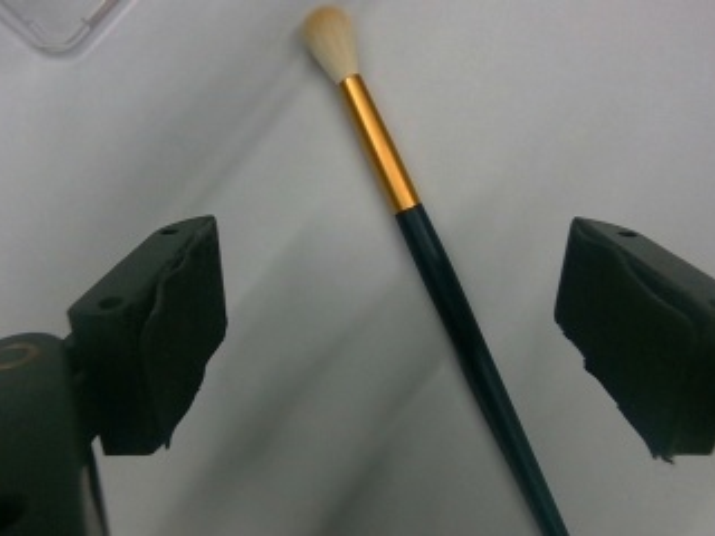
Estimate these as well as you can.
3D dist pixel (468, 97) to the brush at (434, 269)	1.8 inches
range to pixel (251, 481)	4.8 inches
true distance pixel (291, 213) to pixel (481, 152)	2.1 inches
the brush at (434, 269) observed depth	4.9 inches
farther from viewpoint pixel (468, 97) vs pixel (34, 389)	pixel (468, 97)
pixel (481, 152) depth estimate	5.1 inches
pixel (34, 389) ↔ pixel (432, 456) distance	3.8 inches
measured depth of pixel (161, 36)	4.8 inches
